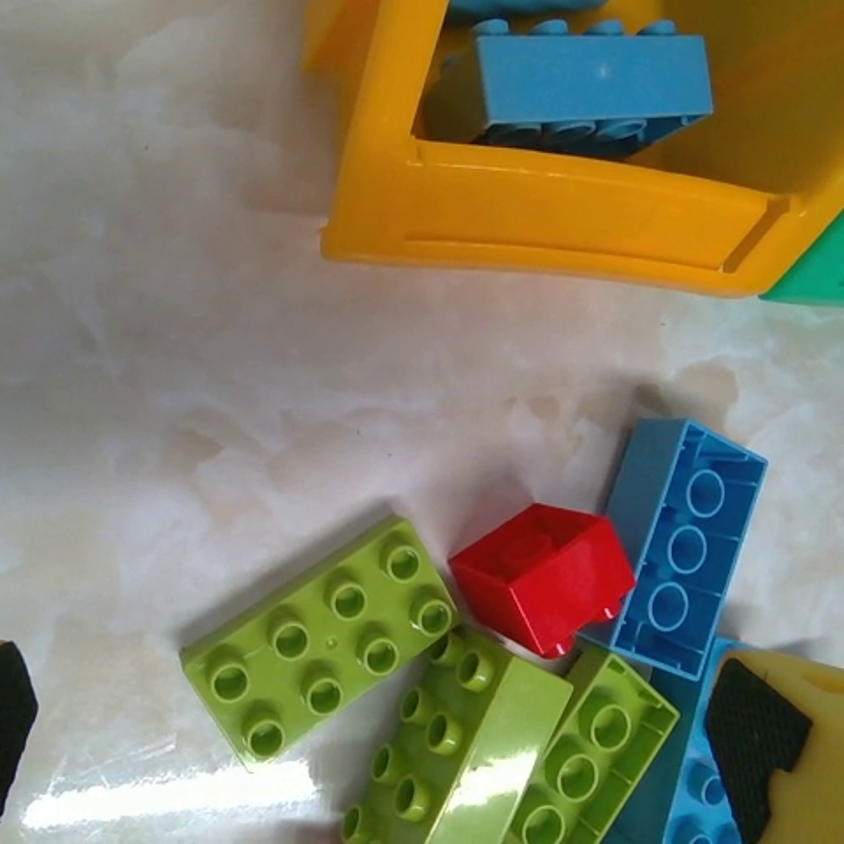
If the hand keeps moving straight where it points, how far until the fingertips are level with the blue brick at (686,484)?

9.0 cm

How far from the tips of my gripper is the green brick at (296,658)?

6.8 cm

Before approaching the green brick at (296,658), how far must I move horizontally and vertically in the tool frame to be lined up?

1.6 cm to the left, then 4.4 cm down

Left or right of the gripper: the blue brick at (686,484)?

right

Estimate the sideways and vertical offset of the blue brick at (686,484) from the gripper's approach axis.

8.6 cm to the right, then 2.2 cm down

